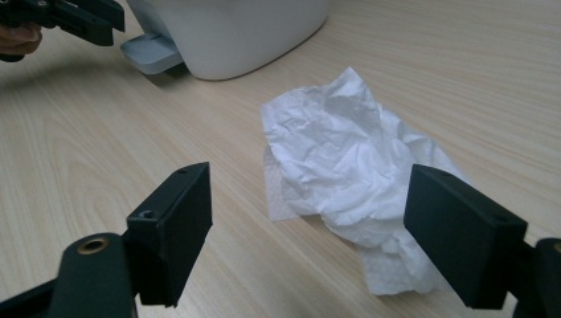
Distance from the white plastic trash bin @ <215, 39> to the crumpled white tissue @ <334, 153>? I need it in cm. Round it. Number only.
15

